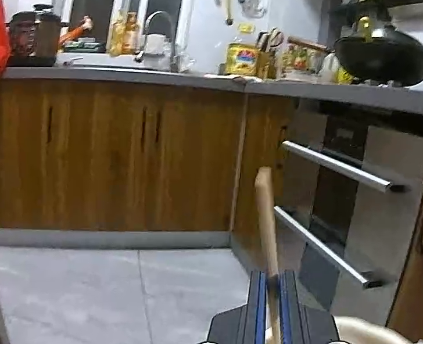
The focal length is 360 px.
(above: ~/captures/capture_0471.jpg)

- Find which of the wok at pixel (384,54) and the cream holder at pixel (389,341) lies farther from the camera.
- The wok
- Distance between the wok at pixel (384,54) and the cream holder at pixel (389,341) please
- 1.03 metres
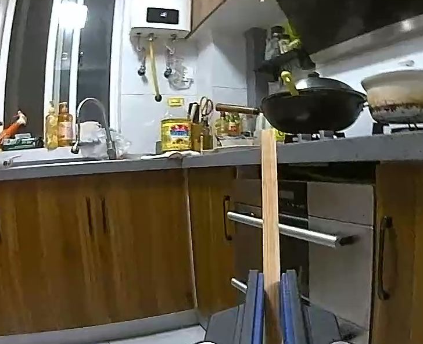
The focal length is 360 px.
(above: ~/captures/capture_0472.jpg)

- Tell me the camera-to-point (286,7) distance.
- 1.40 metres
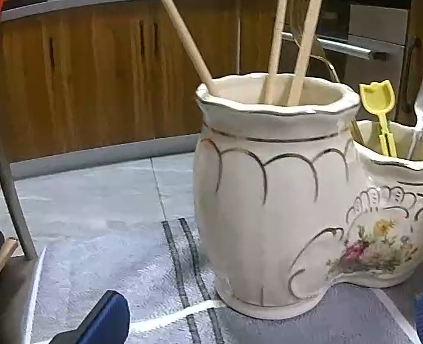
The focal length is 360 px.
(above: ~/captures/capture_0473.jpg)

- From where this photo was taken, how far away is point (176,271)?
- 0.25 metres
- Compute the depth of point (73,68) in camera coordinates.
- 1.43 metres
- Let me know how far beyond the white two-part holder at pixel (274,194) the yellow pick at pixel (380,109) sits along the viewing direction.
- 0.08 metres
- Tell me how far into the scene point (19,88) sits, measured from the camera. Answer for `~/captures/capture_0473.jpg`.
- 1.40 metres
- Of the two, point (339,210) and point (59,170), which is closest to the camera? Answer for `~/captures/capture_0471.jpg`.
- Point (339,210)
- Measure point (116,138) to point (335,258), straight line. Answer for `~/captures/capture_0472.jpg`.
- 1.50 metres
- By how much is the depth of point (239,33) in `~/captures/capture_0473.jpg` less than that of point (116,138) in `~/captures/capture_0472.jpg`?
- 0.38 metres
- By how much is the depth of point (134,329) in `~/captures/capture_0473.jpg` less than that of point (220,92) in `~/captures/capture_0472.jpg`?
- 1.77 metres
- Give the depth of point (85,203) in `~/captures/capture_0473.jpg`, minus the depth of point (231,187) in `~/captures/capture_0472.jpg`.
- 0.22 metres
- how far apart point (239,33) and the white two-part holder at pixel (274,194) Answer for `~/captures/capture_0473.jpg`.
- 1.53 metres
